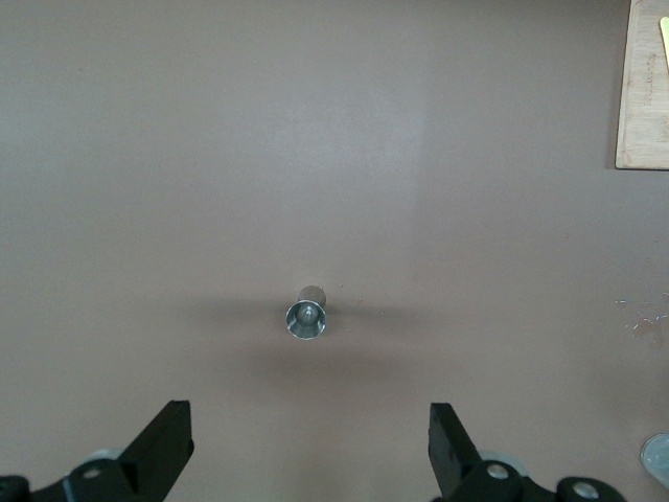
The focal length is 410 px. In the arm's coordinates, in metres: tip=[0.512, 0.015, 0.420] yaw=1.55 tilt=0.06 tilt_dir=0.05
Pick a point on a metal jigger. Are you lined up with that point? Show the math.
Metal jigger: pixel (305, 318)
Going straight down, the gripper lands at: (330, 255)
Error right in the image ≈ -0.031 m
Error up in the image ≈ -0.063 m
Image right, in the arm's axes = (cos(yaw), sin(yaw)) = (cos(1.55), sin(1.55)) = (0.021, 1.000)
Image up, in the arm's axes = (-sin(yaw), cos(yaw)) = (-1.000, 0.021)
Move = error right * image right + error up * image up = -0.031 * (0.021, 1.000) + (-0.063) * (-1.000, 0.021) = (0.062, -0.032) m
New position = tip + move = (0.512, 0.015) + (0.062, -0.032) = (0.574, -0.017) m
Distance to move = sqrt(0.062^2 + (-0.032)^2) = 0.070 m
Lined up (within 0.02 m)? 0.070 >= 0.02, so no
